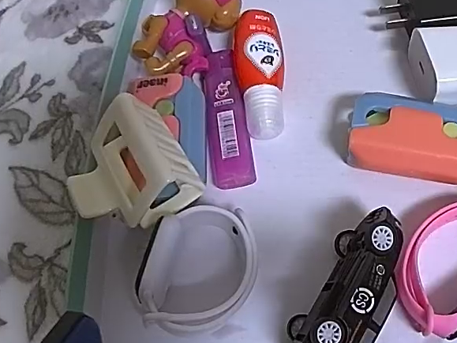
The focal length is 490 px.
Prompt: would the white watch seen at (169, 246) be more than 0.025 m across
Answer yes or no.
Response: Yes

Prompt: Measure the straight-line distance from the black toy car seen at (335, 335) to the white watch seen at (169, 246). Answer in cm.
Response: About 7.6 cm

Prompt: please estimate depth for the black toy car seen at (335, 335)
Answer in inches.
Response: About 6.8 in

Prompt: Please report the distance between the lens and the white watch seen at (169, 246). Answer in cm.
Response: About 19.4 cm

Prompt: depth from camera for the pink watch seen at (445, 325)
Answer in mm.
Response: About 186 mm

